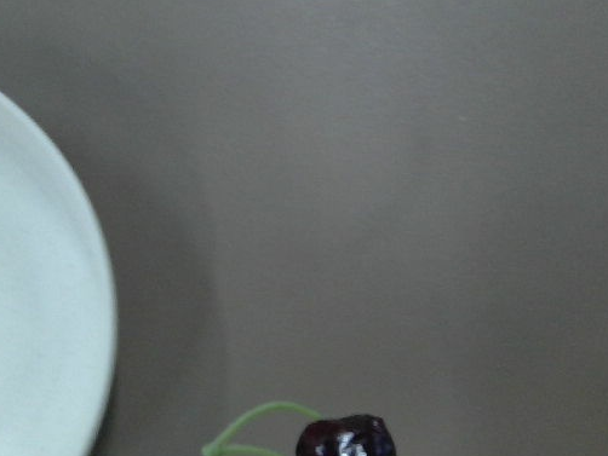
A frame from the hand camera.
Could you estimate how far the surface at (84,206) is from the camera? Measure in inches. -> About 7.8 inches.
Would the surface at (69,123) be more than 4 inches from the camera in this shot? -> Yep.
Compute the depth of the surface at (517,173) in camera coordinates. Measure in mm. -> About 233 millimeters.
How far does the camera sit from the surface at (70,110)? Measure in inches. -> About 8.9 inches.
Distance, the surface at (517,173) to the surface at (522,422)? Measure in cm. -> About 9.9 centimeters.
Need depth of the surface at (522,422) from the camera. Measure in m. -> About 0.221 meters.
